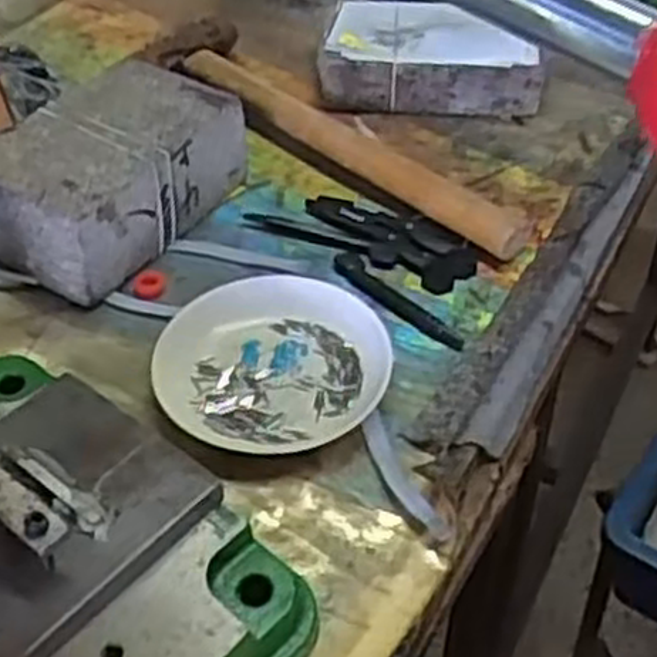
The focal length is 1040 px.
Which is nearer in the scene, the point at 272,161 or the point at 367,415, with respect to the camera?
the point at 367,415

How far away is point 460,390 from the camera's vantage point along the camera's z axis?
1.697 ft

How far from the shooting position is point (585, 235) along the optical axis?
0.602m

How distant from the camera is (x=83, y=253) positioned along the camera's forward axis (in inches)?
21.56

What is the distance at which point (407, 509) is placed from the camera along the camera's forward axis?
0.477m

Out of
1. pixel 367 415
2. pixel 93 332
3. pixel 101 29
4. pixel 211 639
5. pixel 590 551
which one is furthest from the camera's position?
pixel 590 551

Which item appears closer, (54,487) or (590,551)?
(54,487)

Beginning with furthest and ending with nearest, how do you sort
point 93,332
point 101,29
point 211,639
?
point 101,29, point 93,332, point 211,639

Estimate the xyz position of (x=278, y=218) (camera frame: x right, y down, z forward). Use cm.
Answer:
(-3.1, -6.7, 62.9)

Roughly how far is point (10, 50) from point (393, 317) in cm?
36.3

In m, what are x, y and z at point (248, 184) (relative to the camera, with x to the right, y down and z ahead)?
(-0.050, -0.091, 0.649)

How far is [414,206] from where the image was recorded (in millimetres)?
618

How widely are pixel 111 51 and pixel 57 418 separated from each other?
15.52 inches

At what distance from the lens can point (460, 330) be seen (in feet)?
1.835

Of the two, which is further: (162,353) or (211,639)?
(162,353)

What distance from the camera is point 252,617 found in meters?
0.415

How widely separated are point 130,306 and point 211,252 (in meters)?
0.061

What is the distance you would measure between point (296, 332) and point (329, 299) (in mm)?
25

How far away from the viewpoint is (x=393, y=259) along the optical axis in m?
0.597

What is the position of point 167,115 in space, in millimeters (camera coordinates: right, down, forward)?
(-95, -125, 607)

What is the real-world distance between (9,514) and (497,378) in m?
0.250

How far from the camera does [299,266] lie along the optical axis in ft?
1.954

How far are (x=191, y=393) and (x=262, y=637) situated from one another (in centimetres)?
15.8
